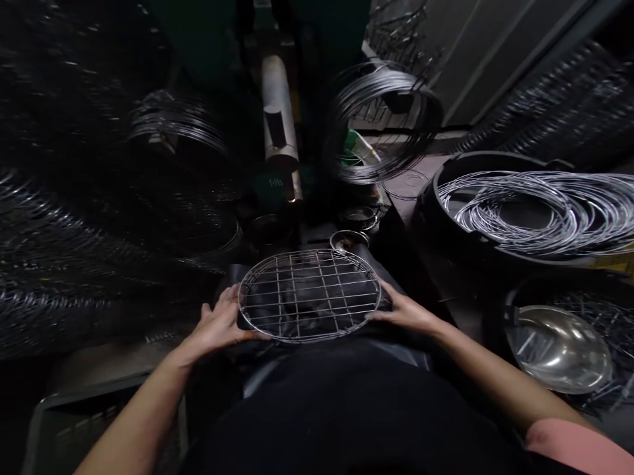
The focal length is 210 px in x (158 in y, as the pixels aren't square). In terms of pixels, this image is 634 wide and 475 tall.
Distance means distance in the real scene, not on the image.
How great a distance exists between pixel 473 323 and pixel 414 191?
19.80 inches

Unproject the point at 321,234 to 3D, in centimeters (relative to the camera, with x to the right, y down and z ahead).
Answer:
(2.3, -1.7, 104.0)

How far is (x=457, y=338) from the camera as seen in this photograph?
0.300 metres

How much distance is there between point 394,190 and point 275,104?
0.488 metres

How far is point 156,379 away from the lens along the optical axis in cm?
27.1

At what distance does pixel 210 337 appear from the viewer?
310 millimetres

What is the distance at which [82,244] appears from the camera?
0.527 m

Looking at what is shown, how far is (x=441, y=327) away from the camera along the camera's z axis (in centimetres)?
30.9

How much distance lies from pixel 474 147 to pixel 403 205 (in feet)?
2.351

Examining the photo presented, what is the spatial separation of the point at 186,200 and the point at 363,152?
0.689 m

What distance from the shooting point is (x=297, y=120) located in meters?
0.531

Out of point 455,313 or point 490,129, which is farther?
point 490,129

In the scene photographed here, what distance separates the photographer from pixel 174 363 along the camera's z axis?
27.8 centimetres

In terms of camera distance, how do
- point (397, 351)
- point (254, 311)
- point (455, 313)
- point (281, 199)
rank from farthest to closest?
point (281, 199), point (455, 313), point (254, 311), point (397, 351)

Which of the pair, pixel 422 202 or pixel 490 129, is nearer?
pixel 422 202

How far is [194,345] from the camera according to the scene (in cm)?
29.8

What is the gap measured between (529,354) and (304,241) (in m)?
0.802

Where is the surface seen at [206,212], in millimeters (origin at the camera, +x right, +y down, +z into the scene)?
(-394, -118, 762)

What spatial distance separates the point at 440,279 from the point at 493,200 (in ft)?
1.059

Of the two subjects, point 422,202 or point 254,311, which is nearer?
point 254,311

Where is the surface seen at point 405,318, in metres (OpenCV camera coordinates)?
(0.141, 0.172, 0.326)

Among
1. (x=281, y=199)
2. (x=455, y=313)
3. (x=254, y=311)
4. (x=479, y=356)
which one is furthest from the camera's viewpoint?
(x=281, y=199)

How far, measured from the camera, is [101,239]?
0.564 m
